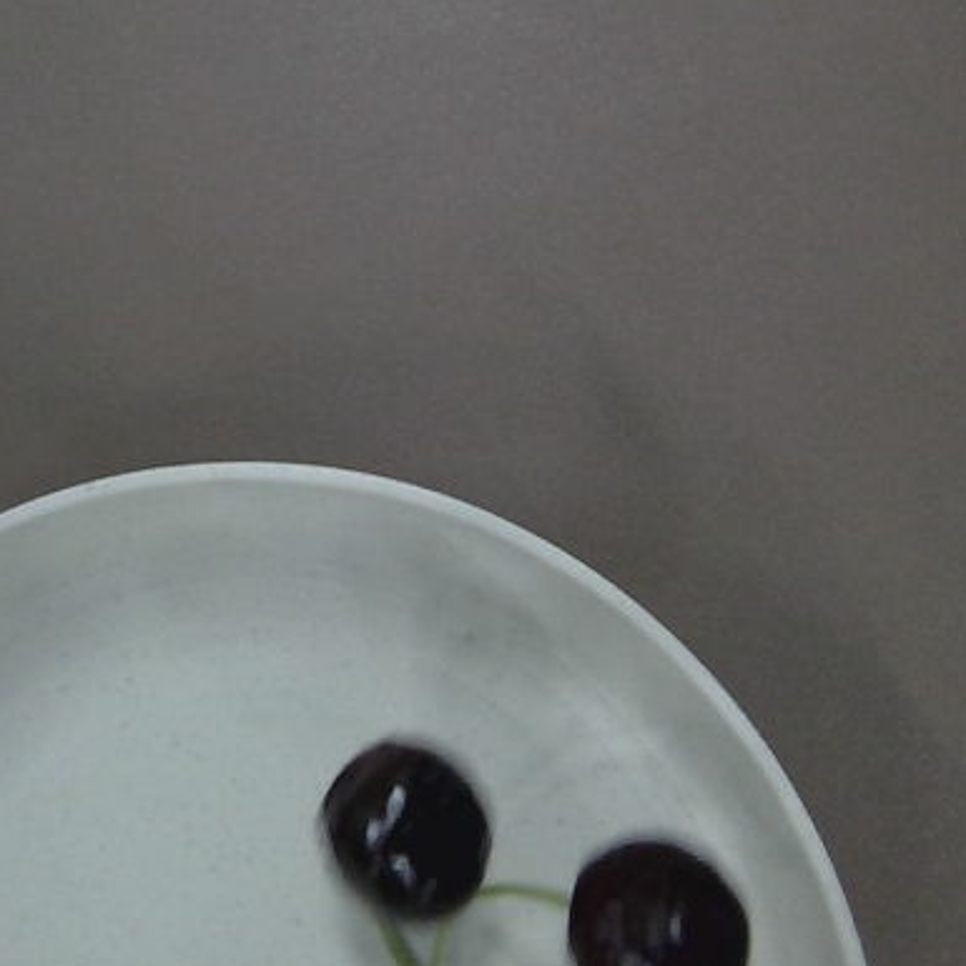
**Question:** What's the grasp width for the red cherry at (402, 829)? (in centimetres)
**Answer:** 3.0 centimetres

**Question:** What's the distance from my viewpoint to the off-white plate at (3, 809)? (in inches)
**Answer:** 8.1 inches

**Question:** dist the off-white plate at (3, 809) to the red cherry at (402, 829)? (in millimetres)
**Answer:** 71 millimetres

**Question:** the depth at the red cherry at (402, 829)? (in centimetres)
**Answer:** 19.4 centimetres

